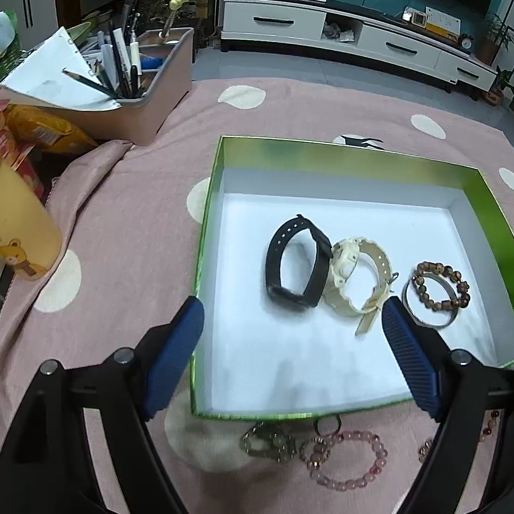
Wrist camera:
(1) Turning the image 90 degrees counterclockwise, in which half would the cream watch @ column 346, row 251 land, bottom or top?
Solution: top
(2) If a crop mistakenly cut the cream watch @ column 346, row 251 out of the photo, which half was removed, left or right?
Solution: right
